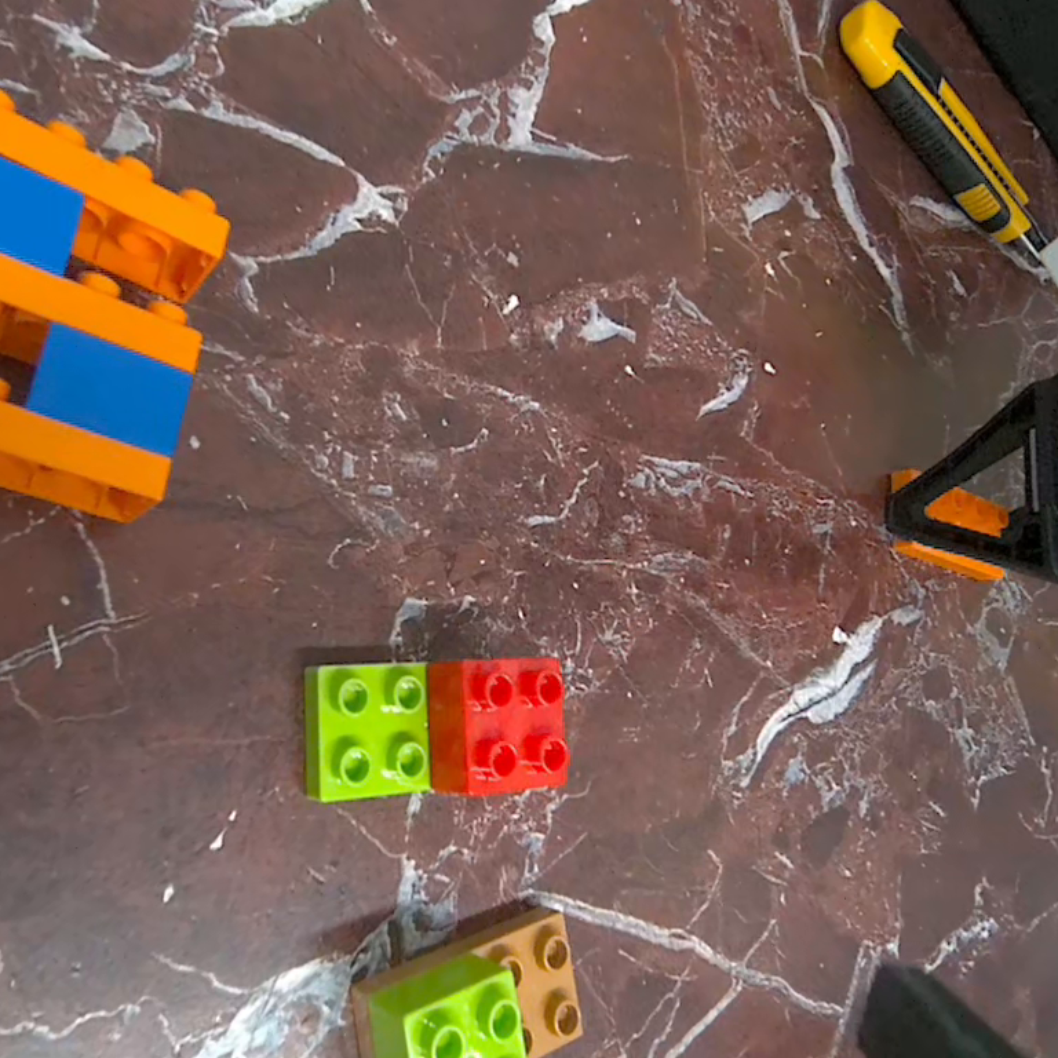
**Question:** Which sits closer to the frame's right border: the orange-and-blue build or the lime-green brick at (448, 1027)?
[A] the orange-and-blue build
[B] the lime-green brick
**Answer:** [B] the lime-green brick

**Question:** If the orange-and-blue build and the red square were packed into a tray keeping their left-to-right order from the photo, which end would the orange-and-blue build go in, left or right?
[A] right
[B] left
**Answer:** [B] left

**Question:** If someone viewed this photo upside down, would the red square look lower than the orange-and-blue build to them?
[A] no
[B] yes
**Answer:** [A] no

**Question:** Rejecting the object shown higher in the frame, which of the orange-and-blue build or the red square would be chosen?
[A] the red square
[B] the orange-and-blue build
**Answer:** [A] the red square

